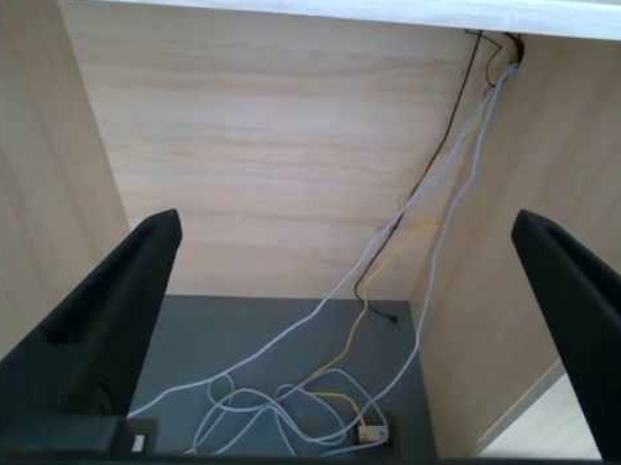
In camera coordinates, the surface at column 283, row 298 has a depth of 123.0 cm.
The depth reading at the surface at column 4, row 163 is 58.1 cm.
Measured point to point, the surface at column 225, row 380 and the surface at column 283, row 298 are 27.0 cm apart.
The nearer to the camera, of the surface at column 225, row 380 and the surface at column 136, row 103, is the surface at column 136, row 103.
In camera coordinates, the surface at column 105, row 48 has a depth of 75.6 cm.
